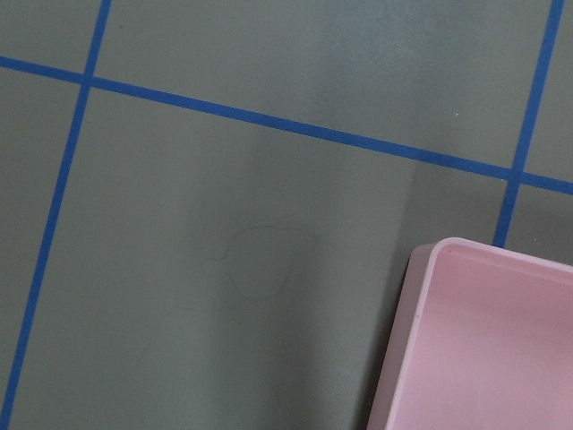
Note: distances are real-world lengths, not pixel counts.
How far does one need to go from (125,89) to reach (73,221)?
136 millimetres

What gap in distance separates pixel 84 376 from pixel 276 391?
0.184 metres

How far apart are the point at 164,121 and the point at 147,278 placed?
148 millimetres

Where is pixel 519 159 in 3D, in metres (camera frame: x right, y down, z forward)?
(0.199, -0.046, 0.355)

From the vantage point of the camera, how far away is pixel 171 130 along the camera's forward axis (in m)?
0.388

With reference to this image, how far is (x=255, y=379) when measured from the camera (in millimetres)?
377

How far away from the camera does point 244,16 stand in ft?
1.257

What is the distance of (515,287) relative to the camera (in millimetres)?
351

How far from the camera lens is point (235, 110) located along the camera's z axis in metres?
0.381

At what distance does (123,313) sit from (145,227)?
0.084m

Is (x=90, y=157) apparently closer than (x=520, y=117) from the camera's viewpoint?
No

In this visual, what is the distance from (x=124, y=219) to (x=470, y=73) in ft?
1.117

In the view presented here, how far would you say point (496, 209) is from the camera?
35.6 centimetres

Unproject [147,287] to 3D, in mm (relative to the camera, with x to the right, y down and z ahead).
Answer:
(-132, 69, 389)

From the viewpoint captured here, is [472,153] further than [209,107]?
No

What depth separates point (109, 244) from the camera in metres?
0.393

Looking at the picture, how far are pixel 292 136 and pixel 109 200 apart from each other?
18.4 centimetres

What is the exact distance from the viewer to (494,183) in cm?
35.7

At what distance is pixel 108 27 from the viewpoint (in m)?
0.397

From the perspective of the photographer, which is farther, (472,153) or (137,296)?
(137,296)

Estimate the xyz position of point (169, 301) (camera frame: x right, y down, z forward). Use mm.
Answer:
(-110, 82, 386)
